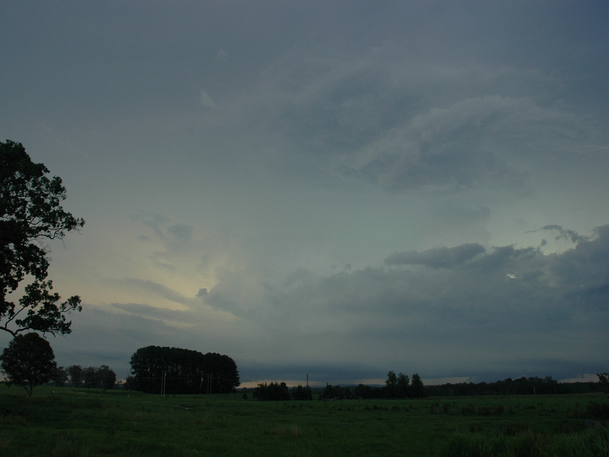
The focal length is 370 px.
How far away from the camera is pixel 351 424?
100ft

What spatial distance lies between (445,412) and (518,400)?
125 feet

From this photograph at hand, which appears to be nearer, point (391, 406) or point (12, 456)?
point (12, 456)

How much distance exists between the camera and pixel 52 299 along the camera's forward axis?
23.7 metres

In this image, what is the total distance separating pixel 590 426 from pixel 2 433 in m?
27.1

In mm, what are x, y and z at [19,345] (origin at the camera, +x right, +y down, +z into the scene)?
(-33117, 13611, 42295)

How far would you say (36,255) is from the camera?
2285 centimetres

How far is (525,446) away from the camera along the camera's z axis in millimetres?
10786

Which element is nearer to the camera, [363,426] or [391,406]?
[363,426]

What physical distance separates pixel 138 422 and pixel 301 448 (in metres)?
12.6

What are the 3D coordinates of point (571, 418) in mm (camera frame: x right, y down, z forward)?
(21614, 15419, 30044)

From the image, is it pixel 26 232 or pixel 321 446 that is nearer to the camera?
pixel 321 446

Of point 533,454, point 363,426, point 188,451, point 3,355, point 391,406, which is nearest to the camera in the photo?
point 533,454

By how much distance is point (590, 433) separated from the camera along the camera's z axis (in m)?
11.2

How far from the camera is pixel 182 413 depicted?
33980 mm

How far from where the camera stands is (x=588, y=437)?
34.7 feet

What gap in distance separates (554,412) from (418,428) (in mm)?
20225

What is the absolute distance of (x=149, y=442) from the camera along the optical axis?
16.3 m

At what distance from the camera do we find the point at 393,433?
2411cm

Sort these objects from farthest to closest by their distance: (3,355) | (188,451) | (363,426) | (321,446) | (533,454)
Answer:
(3,355), (363,426), (321,446), (188,451), (533,454)

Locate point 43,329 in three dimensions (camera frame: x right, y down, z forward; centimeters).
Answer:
(-1648, 634, 2296)

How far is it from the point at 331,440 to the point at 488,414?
26.0 meters

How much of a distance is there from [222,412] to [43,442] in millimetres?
29858
